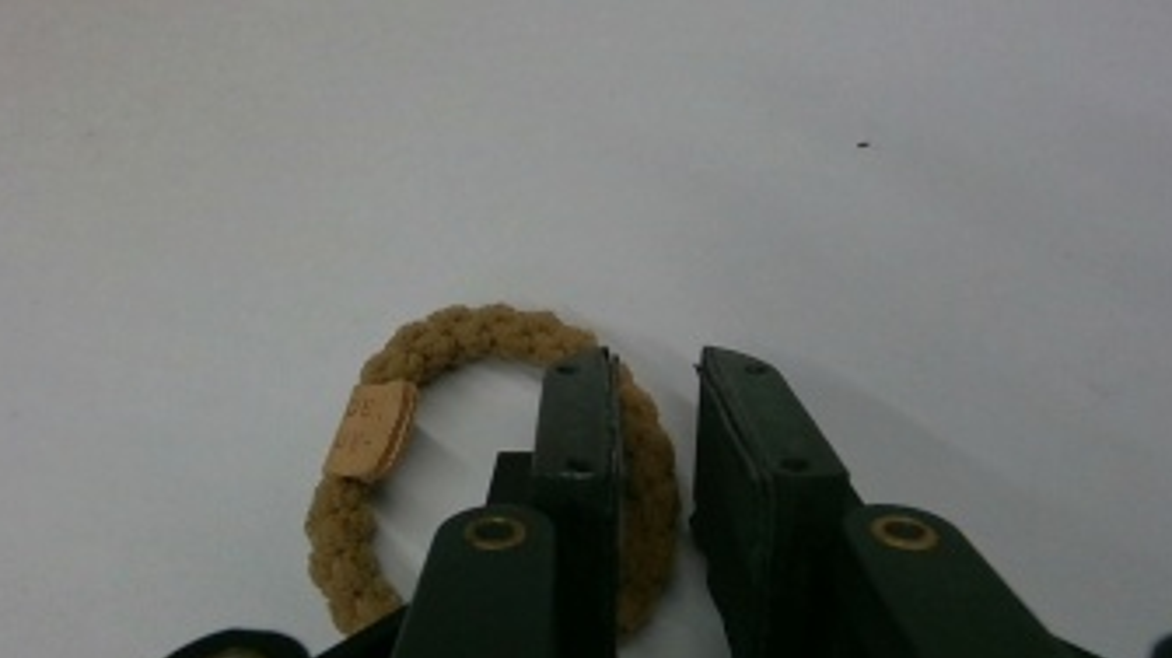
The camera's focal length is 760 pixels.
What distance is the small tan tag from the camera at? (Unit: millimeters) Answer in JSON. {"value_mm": 117}
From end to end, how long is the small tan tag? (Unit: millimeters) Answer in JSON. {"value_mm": 16}
